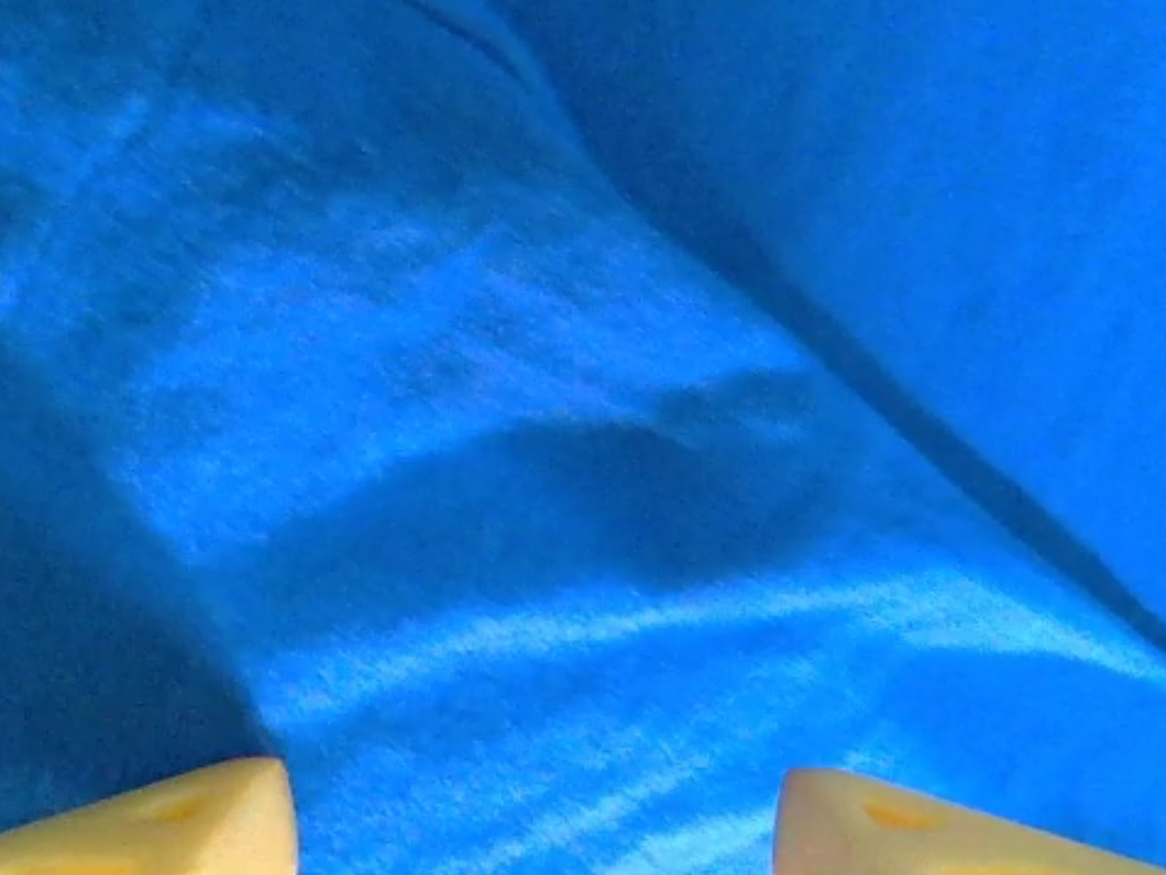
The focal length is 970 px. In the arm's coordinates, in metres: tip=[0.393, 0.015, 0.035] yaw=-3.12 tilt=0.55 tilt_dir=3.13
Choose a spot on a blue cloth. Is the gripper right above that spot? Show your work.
Blue cloth: pixel (343, 343)
Where the gripper would land: (459, 718)
Gap right in the image ≈ -0.009 m
Gap up in the image ≈ 0.045 m
Image right, in the arm's axes = (cos(yaw), sin(yaw)) = (cos(-3.12), sin(-3.12)) = (-1.000, -0.022)
Image up, in the arm's axes = (-sin(yaw), cos(yaw)) = (0.022, -1.000)
Move = gap right × image right + gap up × image up = -0.009 × (-1.000, -0.022) + 0.045 × (0.022, -1.000) = (0.010, -0.045) m
Target = tip + move = (0.393, 0.015) + (0.010, -0.045) = (0.403, -0.030) m
Length of the move = √(0.010² + (-0.045)²) = 0.046 m
Lined up (within 0.02 m)? 0.046 ≥ 0.02, so no
